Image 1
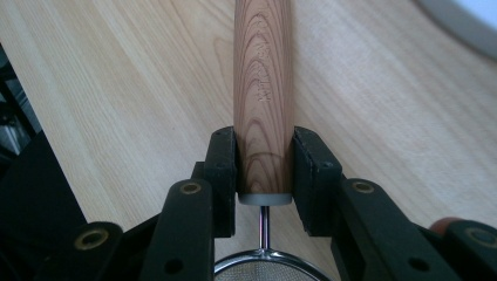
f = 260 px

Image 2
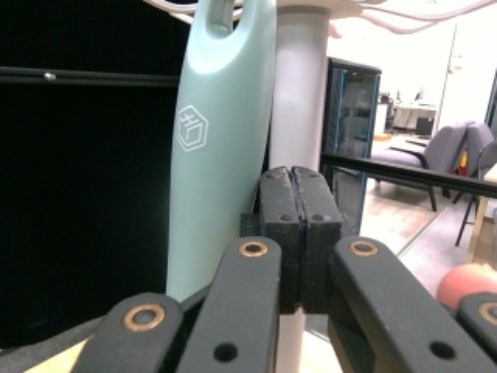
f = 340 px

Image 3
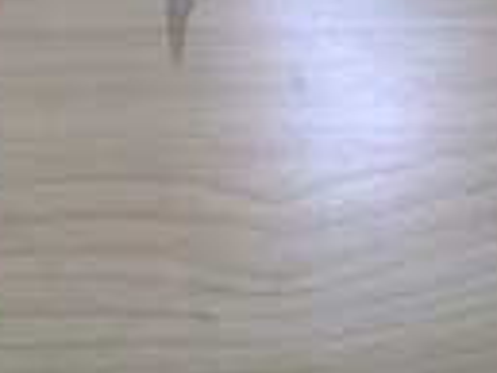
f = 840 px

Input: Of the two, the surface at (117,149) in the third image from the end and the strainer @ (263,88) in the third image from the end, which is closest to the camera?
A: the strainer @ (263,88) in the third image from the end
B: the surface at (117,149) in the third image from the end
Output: A: the strainer @ (263,88) in the third image from the end
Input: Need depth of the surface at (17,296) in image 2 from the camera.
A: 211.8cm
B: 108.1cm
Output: B: 108.1cm
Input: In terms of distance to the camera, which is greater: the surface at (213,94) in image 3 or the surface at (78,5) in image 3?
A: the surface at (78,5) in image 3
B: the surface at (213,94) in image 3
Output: A: the surface at (78,5) in image 3
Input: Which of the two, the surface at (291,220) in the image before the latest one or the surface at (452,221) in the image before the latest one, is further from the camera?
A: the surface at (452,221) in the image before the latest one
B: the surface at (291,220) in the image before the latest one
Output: A: the surface at (452,221) in the image before the latest one
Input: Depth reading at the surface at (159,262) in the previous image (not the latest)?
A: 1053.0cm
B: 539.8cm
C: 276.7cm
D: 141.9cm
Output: D: 141.9cm
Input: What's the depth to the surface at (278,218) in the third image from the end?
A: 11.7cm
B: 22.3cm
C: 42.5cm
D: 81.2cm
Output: A: 11.7cm
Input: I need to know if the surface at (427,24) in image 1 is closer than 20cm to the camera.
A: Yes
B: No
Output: A: Yes
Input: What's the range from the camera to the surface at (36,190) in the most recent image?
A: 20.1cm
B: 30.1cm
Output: A: 20.1cm
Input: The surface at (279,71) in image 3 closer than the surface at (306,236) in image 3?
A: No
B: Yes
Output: A: No
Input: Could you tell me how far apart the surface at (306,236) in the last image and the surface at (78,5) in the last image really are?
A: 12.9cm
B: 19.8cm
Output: A: 12.9cm
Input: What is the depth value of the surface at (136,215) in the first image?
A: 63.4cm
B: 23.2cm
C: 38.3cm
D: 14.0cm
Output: D: 14.0cm
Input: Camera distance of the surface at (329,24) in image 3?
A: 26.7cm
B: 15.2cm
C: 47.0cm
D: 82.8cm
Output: A: 26.7cm
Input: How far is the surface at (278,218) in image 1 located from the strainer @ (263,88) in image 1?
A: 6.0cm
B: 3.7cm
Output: A: 6.0cm
